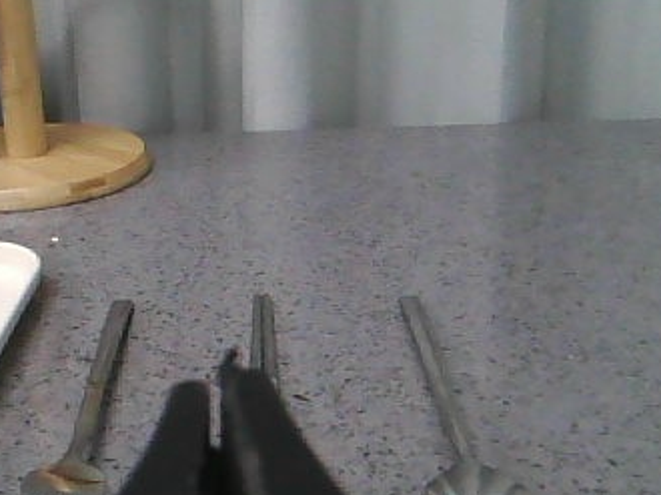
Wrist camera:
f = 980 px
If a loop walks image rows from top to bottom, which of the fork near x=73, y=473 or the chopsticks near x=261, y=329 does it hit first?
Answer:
the chopsticks
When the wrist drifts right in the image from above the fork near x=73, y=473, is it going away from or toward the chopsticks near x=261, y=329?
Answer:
toward
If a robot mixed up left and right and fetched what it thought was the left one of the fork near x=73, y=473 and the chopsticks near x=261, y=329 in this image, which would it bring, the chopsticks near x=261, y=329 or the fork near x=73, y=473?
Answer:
the chopsticks
